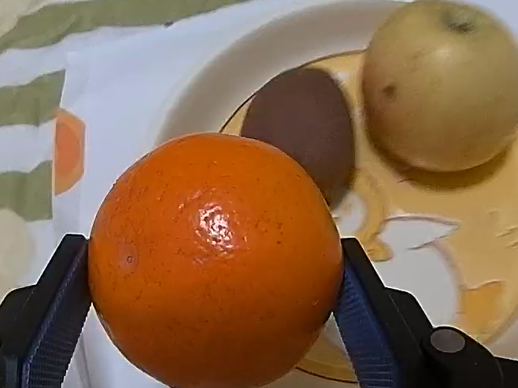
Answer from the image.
Operator: In terms of the image's left and right, which way does the plate at (498,249) go to reach the orange at (214,245)?
Robot: Left.
Operator: If the robot picked up the plate at (498,249) and set it down at the orange at (214,245), would the object move farther from the camera or closer to the camera?
Robot: Closer.
Operator: Is the orange at (214,245) wider than 27 millimetres across? Yes or no?
Robot: Yes.
